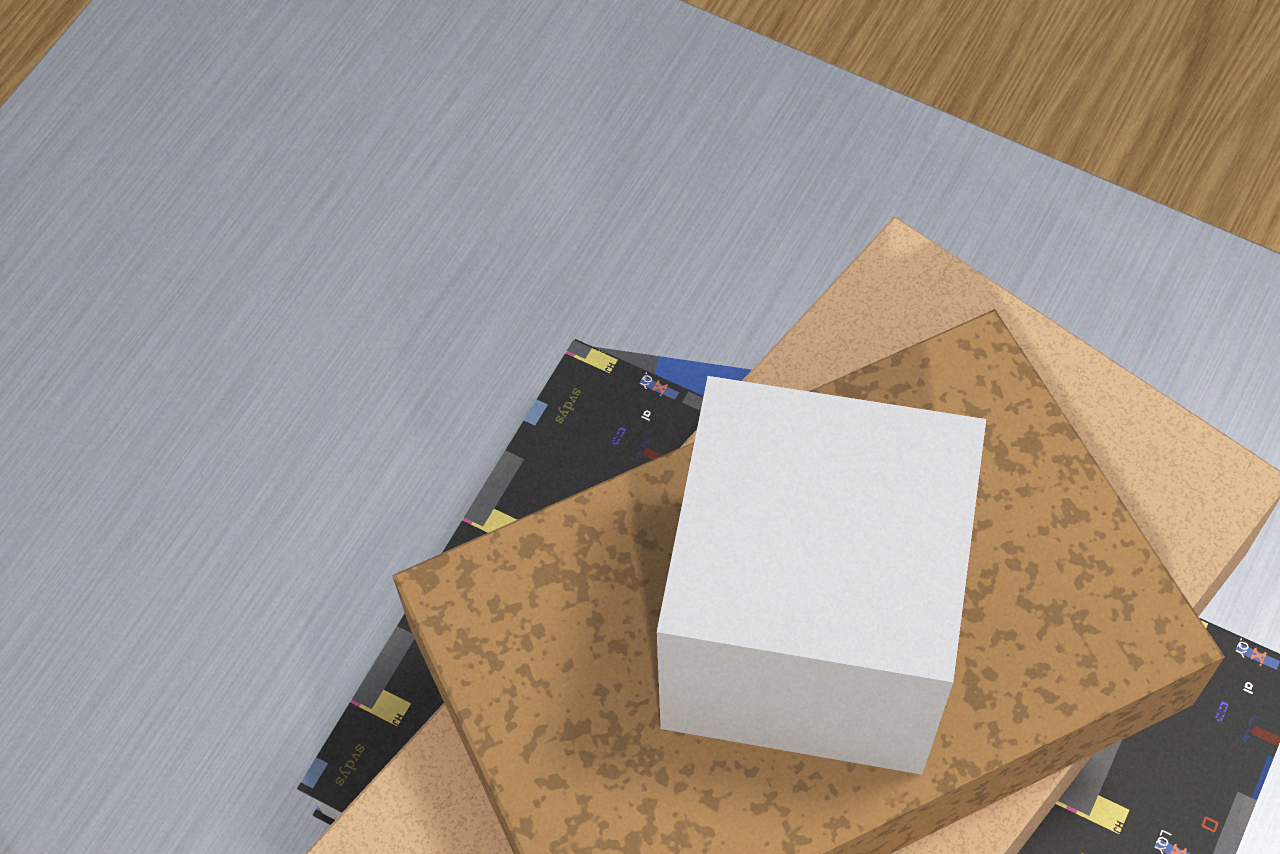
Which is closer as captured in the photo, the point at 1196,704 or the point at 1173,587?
the point at 1173,587

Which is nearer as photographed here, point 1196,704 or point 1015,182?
point 1196,704

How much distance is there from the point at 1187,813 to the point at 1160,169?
121.1 cm

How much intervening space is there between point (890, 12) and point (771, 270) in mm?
1158

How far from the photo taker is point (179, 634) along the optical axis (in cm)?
53.0

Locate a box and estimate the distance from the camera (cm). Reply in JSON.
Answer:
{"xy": [1015, 715], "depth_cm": 39.8}

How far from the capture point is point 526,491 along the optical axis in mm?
508

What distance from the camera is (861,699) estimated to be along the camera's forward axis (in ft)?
1.190

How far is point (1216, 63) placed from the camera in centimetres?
165.1

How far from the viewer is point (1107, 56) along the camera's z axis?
5.434 ft

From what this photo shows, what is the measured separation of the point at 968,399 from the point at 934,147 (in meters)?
0.183

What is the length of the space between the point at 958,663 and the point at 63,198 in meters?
0.325

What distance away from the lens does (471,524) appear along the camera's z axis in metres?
0.504

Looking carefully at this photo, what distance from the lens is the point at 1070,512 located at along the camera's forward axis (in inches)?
16.48

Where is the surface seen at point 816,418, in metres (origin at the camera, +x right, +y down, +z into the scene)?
(0.033, -0.002, 0.371)

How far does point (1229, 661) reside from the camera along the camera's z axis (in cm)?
48.2

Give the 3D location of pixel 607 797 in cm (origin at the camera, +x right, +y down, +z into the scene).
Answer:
(-0.6, 7.3, 39.3)

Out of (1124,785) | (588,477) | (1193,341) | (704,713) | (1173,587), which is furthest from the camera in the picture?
(1193,341)
